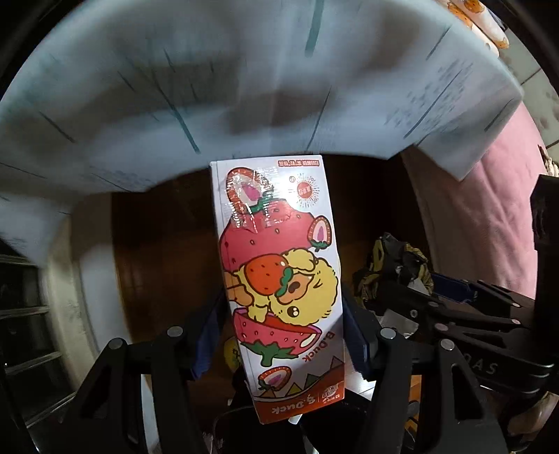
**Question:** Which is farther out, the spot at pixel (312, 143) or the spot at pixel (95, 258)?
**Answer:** The spot at pixel (95, 258).

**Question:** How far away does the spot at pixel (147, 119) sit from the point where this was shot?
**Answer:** 11.0 centimeters.

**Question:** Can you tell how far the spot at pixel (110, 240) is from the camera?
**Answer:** 54.3 centimeters.

